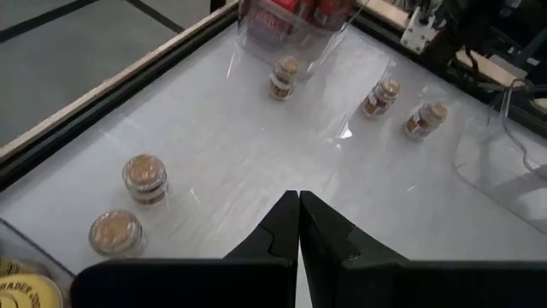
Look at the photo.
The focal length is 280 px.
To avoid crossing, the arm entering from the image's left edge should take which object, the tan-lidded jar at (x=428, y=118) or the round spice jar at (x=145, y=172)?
the round spice jar
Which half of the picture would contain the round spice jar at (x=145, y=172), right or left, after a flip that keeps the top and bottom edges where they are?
right
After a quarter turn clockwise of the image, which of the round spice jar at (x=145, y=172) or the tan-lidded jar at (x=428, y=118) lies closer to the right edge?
the tan-lidded jar
